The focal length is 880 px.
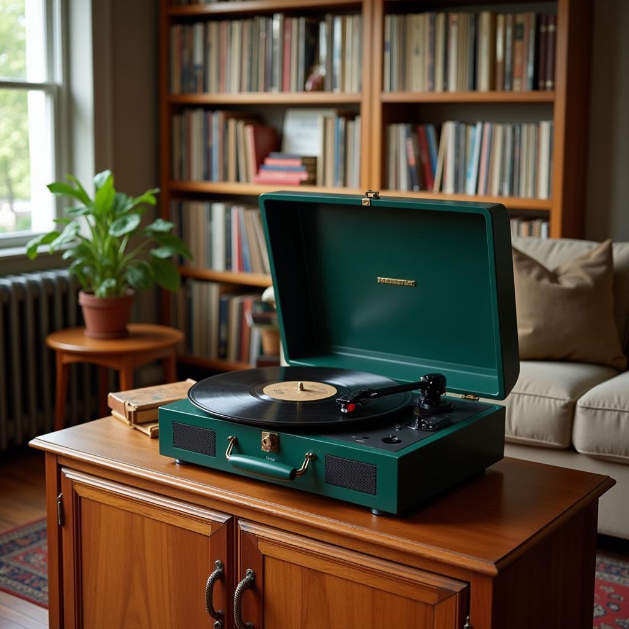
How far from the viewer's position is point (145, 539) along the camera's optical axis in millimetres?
1563

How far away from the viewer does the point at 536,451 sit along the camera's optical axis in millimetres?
2568

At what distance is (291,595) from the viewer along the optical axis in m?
1.40

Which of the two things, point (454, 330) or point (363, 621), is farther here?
point (454, 330)

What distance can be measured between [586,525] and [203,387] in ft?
2.32

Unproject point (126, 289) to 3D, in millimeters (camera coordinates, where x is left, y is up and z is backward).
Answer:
(756, 100, -3543)

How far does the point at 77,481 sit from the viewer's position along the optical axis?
64.6 inches

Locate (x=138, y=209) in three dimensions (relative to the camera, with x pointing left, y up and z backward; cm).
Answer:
(68, 41, -343)

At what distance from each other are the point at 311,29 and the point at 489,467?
2493 millimetres

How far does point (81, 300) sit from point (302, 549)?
213 centimetres

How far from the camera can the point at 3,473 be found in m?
3.21

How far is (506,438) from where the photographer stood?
2.61 meters

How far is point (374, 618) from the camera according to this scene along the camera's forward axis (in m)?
1.32

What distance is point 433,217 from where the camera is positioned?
5.11 ft

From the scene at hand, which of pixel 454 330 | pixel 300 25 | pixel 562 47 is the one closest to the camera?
pixel 454 330

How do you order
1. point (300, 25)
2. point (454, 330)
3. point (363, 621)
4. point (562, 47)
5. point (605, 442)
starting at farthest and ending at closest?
point (300, 25) > point (562, 47) > point (605, 442) > point (454, 330) > point (363, 621)

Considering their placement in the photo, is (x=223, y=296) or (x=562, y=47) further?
(x=223, y=296)

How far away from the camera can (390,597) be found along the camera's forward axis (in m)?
1.30

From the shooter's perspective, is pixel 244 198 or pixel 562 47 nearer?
pixel 562 47

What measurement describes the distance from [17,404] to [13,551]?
2.86 ft

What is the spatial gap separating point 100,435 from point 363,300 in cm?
58

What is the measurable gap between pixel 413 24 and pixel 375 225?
6.14 feet

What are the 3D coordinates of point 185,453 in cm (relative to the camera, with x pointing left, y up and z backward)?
(22, -24, -152)
